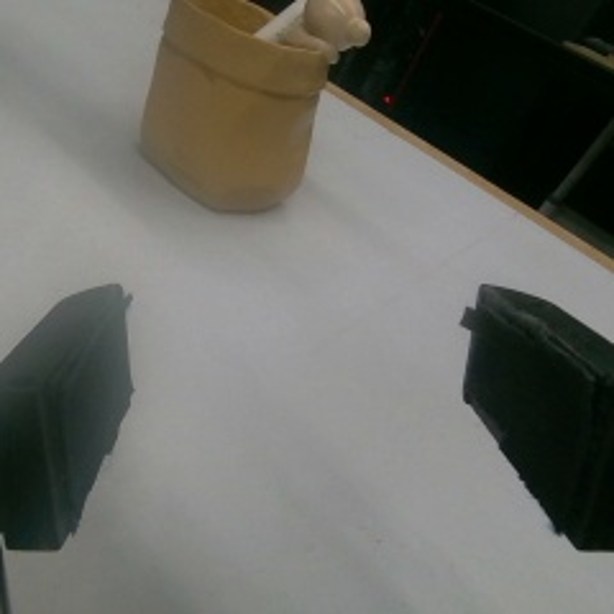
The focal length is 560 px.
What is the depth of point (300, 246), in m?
0.263
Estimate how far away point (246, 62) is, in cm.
22.1
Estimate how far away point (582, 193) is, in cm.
147.7
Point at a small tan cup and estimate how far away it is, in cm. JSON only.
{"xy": [239, 83], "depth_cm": 22.7}
